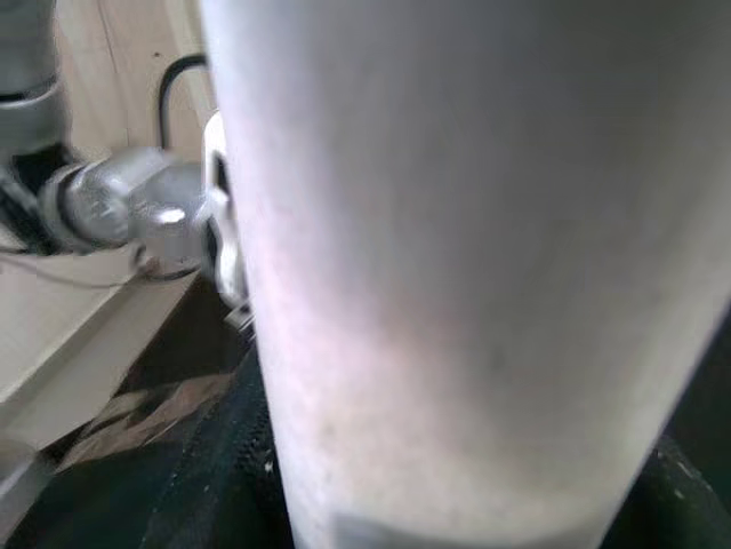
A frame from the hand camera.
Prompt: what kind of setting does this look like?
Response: it looks like an indoor workspace with pale wood panelling and dark material lower down.

Prompt: Camera-to-point at column 457, row 262 range, in cm?
Response: 4.2

Prompt: For the log: distance between the point at column 457, row 262 and point column 265, row 461, in cm?
Response: 3.9

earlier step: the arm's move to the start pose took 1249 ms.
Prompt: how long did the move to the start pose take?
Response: it took 1249 ms.

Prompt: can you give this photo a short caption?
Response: blurry wrist-cam view in a robot workspace

Prompt: Based on this photo, what's the distance between point column 483, row 304 and point column 318, row 57, in cm?
Response: 2.6

Prompt: how far away is point column 659, row 110 from point column 618, row 136
Report lengths in cm.
Response: 0.4

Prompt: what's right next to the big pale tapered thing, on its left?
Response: a silver and grey robot arm

